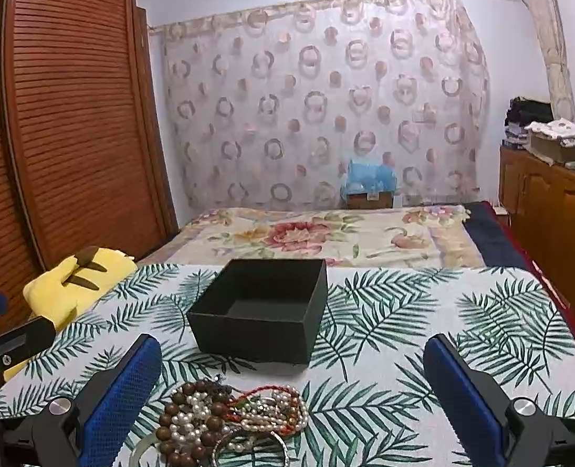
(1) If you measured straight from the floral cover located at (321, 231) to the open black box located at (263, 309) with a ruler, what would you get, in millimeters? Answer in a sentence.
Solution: The real-world distance between the floral cover located at (321, 231) and the open black box located at (263, 309) is approximately 1005 mm.
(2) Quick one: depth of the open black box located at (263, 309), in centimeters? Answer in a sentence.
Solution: The open black box located at (263, 309) appears at a camera distance of 40.7 cm.
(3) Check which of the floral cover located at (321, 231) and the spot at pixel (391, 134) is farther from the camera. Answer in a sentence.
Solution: Of the floral cover located at (321, 231) and the spot at pixel (391, 134), the one with the larger depth is the spot at pixel (391, 134).
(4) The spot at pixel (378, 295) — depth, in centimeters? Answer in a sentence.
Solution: Relative to the camera, the spot at pixel (378, 295) sits at a depth of 40.3 cm.
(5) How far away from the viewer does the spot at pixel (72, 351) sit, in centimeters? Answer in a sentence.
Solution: The spot at pixel (72, 351) appears at a camera distance of 35.6 cm.
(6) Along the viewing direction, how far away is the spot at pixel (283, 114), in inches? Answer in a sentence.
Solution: Seen from the camera, the spot at pixel (283, 114) lies at a depth of 84.8 in.
